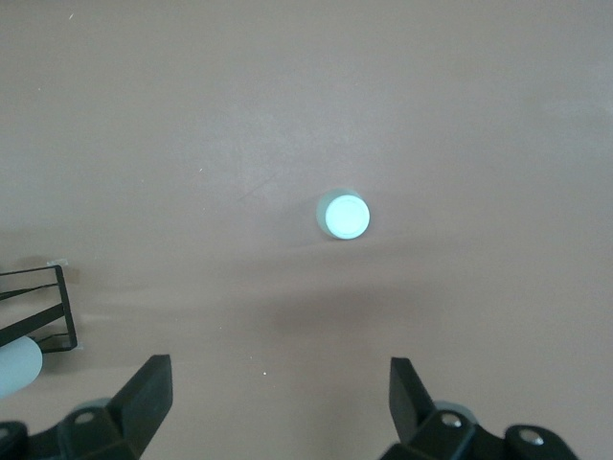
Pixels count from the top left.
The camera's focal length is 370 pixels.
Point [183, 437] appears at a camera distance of 59cm.
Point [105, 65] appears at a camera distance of 52cm.
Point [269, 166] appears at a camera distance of 54cm.
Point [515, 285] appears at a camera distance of 57cm.
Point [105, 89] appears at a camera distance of 53cm.
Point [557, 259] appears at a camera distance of 56cm.
